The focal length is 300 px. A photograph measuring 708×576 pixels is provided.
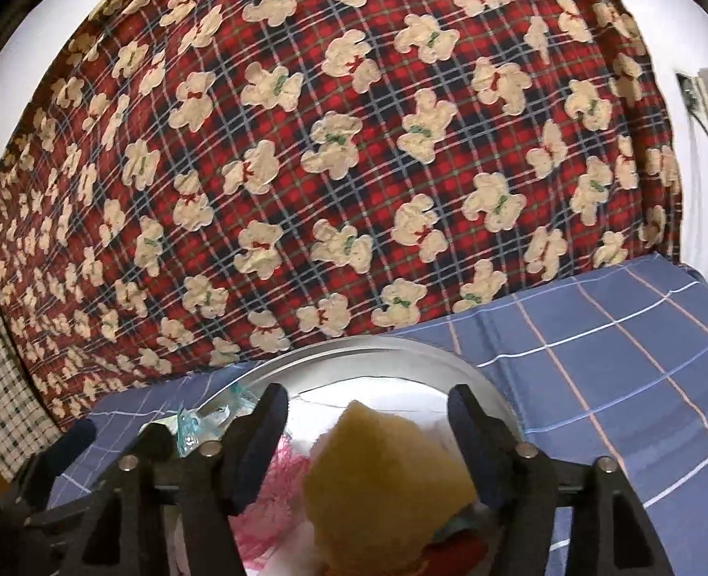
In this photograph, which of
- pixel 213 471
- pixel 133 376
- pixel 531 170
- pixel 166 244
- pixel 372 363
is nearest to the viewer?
pixel 213 471

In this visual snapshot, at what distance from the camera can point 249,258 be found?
35.5 cm

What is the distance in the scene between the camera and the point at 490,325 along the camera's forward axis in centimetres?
31.4

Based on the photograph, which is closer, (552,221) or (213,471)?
(213,471)

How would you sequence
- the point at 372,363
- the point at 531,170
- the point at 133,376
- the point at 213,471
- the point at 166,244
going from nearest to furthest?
the point at 213,471 → the point at 372,363 → the point at 531,170 → the point at 166,244 → the point at 133,376

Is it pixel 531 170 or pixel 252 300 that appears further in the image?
pixel 252 300

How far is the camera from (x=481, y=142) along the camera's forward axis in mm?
284

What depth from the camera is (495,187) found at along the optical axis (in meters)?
0.302

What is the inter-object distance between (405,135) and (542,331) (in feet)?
0.835

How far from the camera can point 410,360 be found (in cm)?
23.4

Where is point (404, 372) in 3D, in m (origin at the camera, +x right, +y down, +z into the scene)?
(0.043, 0.072, 0.248)

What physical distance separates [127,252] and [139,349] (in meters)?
0.189

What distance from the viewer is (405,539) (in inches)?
3.38

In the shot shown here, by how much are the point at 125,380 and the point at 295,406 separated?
512 millimetres

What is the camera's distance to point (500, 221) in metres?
0.316

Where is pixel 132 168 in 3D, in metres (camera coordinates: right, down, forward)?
(-0.296, -0.166, 0.299)

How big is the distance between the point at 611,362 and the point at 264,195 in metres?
0.394

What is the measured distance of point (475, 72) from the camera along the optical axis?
0.250 meters

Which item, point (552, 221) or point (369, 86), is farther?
point (552, 221)

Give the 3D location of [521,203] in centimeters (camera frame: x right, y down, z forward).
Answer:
(19.4, -10.2, 30.2)

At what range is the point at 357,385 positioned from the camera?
0.273 meters

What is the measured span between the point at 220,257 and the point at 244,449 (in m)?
0.324

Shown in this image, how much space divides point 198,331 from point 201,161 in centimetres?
24.3
